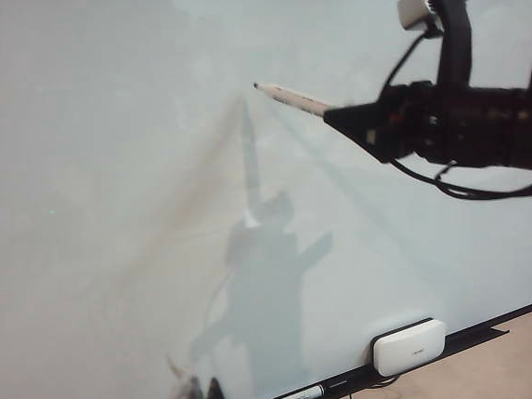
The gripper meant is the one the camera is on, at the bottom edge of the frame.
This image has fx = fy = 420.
how much left or right till im lined up with the whiteboard near [78, 186]
Use cm. Use signs: + is right. -16.3
Going 70 cm along the direction the fingers point: short of the whiteboard near [78, 186] still? True or false? false
